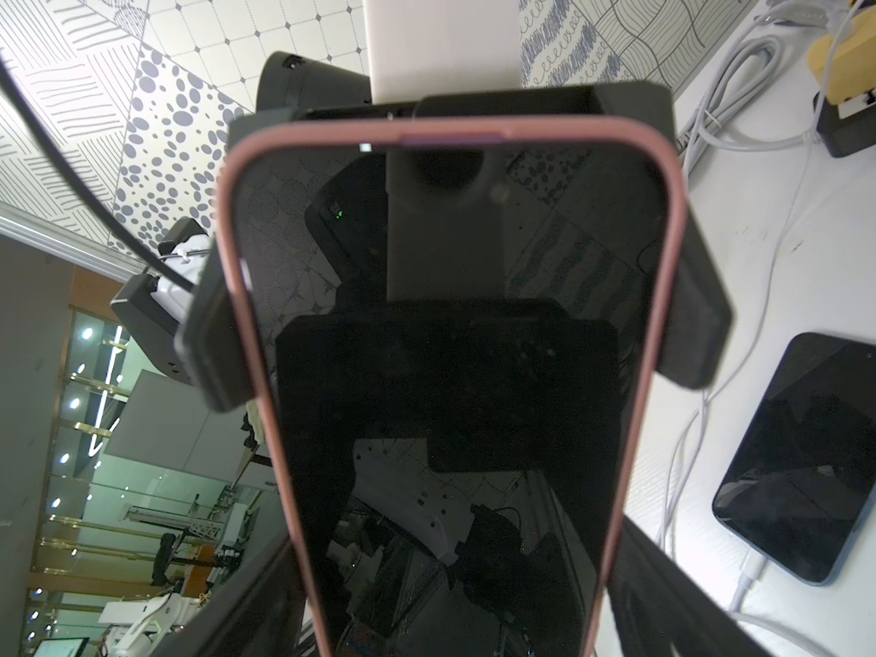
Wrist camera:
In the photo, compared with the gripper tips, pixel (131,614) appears lower.
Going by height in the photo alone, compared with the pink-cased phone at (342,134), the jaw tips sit lower.
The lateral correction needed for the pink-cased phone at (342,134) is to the left.
